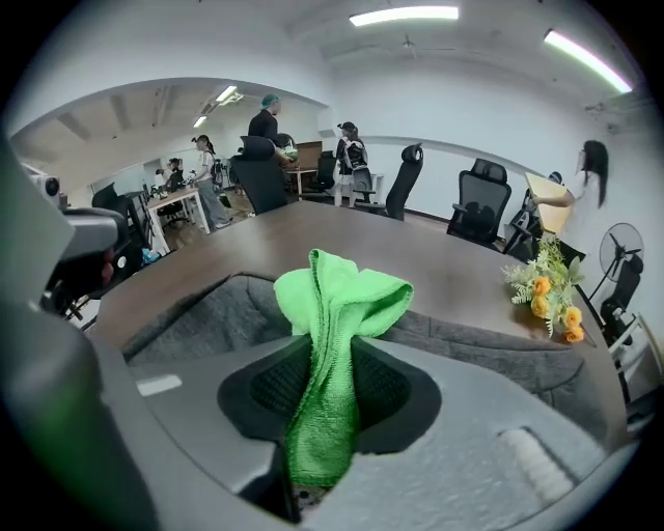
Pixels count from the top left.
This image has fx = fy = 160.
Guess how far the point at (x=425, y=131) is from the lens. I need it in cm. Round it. It's 201 centimetres away.
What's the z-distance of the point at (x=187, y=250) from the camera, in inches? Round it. The camera is 13 inches from the point at (x=187, y=250).
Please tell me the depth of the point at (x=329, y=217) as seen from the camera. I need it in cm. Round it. 51 centimetres from the camera.
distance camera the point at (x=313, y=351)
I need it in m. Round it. That's 0.09 metres.
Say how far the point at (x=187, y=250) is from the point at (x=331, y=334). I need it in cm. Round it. Roughly 47 centimetres in a straight line.
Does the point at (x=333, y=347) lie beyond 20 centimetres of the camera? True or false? false
